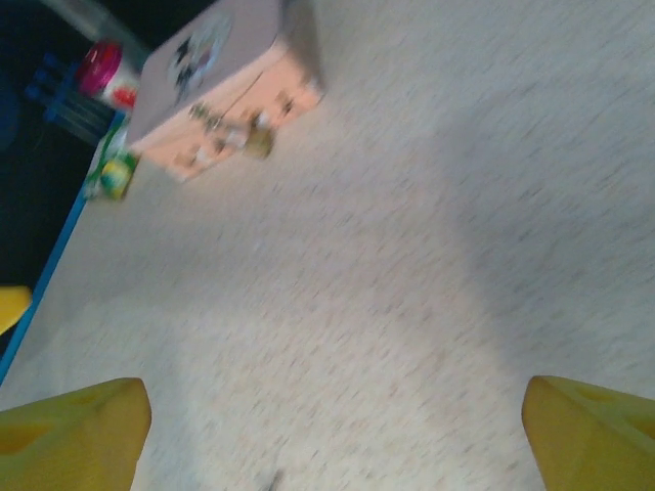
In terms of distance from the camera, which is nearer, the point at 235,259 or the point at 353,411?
the point at 353,411

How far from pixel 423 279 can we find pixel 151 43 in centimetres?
82.6

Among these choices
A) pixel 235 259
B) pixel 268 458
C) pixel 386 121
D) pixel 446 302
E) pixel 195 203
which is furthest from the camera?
pixel 195 203

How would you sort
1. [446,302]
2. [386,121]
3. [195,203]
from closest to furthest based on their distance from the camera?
[446,302] → [386,121] → [195,203]

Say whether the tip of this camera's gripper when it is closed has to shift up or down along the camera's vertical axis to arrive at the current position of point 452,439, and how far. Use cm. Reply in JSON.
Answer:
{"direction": "down", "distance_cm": 8.5}

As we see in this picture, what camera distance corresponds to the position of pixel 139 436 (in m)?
0.092

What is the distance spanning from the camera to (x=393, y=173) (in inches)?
14.12

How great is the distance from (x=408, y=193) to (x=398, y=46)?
7.33 inches

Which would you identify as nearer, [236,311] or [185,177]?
[236,311]

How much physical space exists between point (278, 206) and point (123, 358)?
25.9cm

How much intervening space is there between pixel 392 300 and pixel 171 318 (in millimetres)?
266

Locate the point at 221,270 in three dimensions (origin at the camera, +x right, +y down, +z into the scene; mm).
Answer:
(-116, 23, 433)

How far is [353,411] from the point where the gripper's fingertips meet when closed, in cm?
21.6

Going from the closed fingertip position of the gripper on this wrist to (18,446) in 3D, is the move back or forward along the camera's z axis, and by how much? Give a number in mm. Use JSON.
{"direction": "back", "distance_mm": 21}

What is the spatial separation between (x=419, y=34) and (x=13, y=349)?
748 mm

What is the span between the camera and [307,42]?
1.500ft

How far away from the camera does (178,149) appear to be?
494mm

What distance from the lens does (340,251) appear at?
1.169 ft

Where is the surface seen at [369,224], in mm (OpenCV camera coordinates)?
(36, -22, 351)

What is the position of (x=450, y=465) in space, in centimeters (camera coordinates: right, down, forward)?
(7.5, 13.3, 24.5)

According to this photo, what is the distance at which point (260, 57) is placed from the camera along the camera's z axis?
1.300 feet

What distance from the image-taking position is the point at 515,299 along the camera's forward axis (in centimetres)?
26.3

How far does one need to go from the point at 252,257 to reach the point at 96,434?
341 millimetres

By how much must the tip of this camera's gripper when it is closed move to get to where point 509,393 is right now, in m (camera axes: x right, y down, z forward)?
(0.109, 0.053, 0.151)

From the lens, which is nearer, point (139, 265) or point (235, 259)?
point (235, 259)

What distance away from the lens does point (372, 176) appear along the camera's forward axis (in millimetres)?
371

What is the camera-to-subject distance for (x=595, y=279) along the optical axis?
0.796 feet
